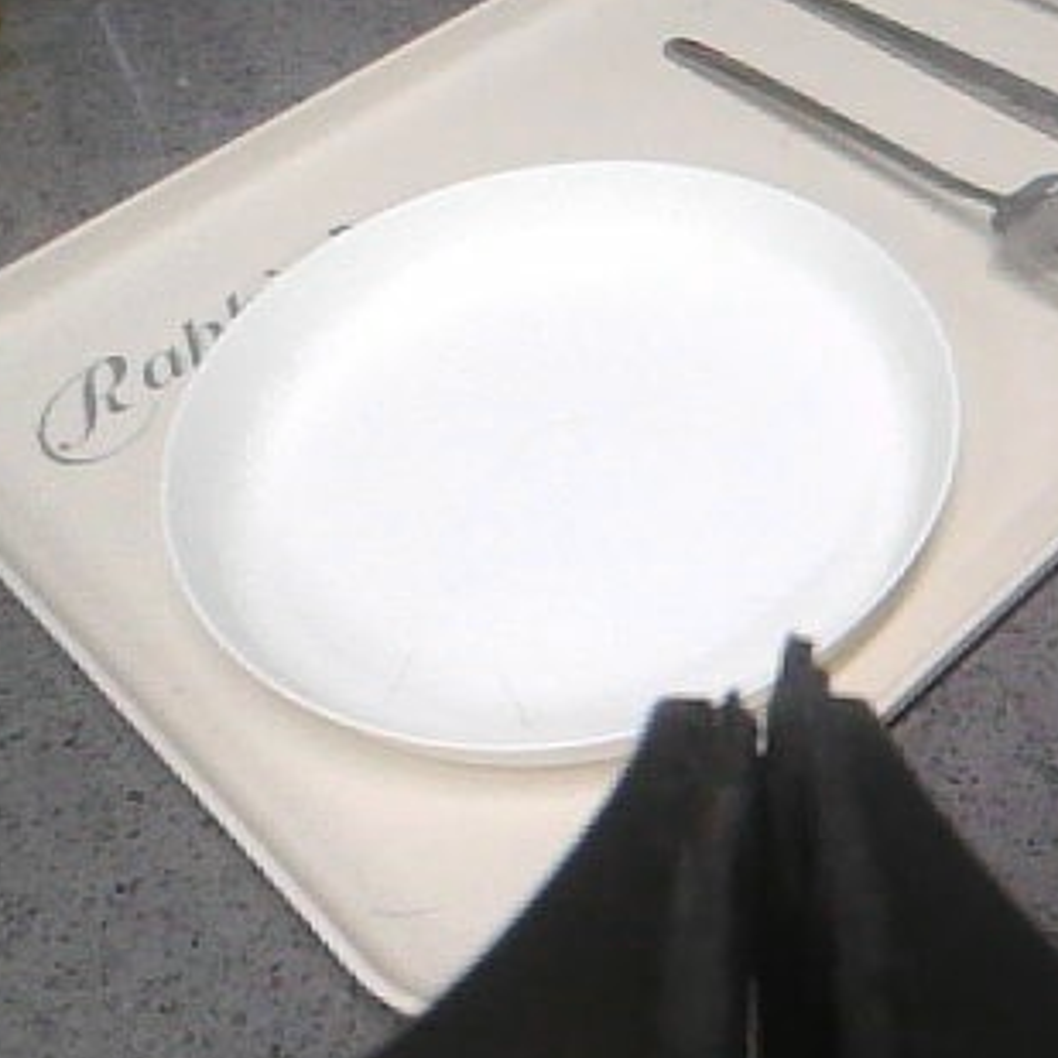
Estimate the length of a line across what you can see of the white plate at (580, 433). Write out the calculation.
Actual size ≈ 18.2 cm
Edge pixels: (200, 612), (922, 298)
Size in pixels = √((922 - 200)² + (612 - 298)²) = 787 px
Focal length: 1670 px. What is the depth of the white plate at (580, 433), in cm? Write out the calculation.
Depth = focal length · actual size / size in pixels = 1670 · 18.2 / 787 = 38.6 cm
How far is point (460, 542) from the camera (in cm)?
38.7
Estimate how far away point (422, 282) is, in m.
0.442
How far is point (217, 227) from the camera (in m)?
0.475
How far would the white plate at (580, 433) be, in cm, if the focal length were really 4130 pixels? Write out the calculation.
Depth = focal length · actual size / size in pixels = 4130 · 18.2 / 787 = 95.5 cm
